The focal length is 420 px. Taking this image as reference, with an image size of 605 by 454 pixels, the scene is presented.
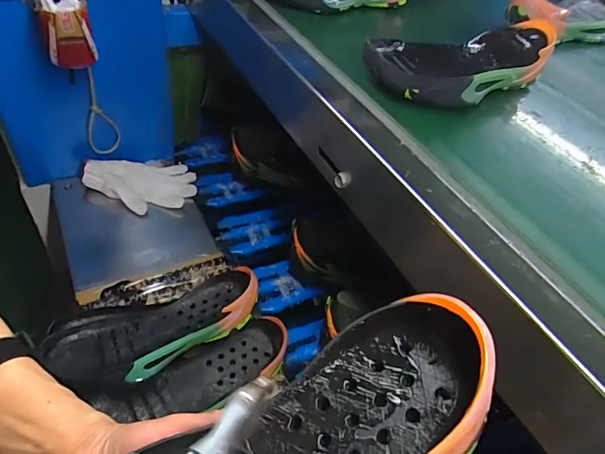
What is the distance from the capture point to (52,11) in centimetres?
57.4

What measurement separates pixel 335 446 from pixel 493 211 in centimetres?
23.2

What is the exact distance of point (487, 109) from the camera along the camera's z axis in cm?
50.6

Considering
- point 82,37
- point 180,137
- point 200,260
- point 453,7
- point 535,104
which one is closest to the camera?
point 535,104

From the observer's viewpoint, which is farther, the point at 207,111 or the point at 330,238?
the point at 207,111

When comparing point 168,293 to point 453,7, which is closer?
point 168,293

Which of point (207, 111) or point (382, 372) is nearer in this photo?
point (382, 372)

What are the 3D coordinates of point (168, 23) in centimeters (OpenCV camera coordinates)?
(-22.6, -34.2, 71.1)

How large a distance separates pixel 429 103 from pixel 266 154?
441mm

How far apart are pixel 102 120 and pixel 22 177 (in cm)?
18.6

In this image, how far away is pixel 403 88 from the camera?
1.452 ft

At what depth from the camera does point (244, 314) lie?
58.9 centimetres

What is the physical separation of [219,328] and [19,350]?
0.283 m

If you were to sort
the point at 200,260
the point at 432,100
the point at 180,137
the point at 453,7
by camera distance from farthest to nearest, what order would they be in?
1. the point at 180,137
2. the point at 453,7
3. the point at 200,260
4. the point at 432,100

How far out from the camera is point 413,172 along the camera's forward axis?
36.4cm

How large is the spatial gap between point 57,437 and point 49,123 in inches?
25.27

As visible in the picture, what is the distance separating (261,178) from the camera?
0.882 metres

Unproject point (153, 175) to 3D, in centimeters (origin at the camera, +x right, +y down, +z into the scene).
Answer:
(-29.5, -10.2, 83.7)

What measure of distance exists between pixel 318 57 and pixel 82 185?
558mm

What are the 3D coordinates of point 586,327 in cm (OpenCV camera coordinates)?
(18.5, 6.5, 27.5)

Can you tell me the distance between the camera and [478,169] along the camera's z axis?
39.1 centimetres

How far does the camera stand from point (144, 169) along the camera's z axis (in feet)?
2.734

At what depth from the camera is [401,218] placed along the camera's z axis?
617 millimetres
